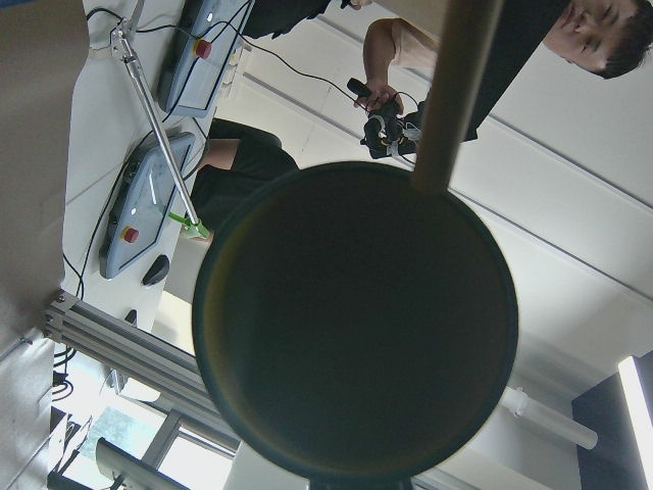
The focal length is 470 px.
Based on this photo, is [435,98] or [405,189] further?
[405,189]

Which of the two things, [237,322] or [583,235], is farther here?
[583,235]

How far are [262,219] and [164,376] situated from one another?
19.90 inches

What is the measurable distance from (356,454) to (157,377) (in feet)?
1.65

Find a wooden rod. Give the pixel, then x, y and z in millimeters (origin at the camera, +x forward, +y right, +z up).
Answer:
[454,91], at (98, 26, 32)

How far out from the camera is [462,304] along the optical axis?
13.9 cm

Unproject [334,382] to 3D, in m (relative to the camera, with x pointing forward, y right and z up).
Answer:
(0.146, 0.002, -0.041)

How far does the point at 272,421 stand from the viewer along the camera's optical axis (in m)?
0.14

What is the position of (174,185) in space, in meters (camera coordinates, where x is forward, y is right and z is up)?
(1.069, -0.342, 0.141)

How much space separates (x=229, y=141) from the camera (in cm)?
166.3

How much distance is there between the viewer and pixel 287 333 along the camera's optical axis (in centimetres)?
14.7

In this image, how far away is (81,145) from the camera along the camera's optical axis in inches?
26.31

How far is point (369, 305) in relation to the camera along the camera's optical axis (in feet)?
0.49

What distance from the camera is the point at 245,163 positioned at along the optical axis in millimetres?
1679

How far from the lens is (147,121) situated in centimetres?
84.5

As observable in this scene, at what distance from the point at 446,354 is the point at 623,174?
98.96 inches

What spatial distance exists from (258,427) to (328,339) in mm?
34

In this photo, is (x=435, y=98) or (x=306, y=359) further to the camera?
(x=306, y=359)
